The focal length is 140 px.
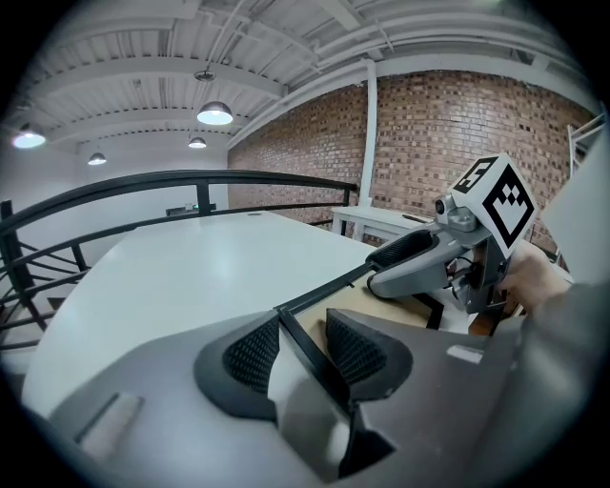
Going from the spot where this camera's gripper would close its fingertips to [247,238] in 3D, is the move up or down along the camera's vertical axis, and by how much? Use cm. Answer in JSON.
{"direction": "up", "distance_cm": 5.7}

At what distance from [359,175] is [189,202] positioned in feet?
18.985

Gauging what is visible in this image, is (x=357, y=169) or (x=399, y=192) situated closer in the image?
(x=399, y=192)

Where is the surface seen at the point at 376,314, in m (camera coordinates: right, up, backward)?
(0.071, -0.074, -0.126)

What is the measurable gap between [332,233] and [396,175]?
146.4 cm

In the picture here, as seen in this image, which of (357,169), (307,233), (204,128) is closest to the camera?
(307,233)

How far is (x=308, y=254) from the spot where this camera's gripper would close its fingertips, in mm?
182

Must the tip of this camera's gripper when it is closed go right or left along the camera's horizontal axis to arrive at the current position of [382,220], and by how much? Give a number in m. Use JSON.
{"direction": "right", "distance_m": 0.448}

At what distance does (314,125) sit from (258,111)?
247.0 centimetres

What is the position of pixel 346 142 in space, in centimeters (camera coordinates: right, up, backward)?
(55.2, 131.0, -167.5)

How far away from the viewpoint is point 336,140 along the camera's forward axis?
5.778 feet

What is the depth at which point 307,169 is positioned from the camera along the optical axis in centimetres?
225.1

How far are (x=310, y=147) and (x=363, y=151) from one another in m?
0.939

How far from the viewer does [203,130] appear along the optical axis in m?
3.716

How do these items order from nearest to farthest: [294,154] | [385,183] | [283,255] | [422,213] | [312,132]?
[283,255]
[422,213]
[385,183]
[312,132]
[294,154]

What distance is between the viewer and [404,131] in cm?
113.8

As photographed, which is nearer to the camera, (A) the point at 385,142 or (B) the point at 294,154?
(A) the point at 385,142

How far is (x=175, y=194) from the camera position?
3.994m

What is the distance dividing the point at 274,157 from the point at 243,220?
2.854 m

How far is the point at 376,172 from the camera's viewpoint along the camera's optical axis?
58.40 inches

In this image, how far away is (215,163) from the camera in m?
4.660

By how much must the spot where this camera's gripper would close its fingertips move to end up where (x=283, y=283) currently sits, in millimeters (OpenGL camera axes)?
(-38, -7, -84)

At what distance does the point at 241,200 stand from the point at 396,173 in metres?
4.379

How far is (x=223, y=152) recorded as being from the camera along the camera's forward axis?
4.684 metres

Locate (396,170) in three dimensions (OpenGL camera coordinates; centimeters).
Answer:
(99.1, 76.6, -133.1)

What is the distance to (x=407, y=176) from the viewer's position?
126.4cm

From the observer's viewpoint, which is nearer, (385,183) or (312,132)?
(385,183)
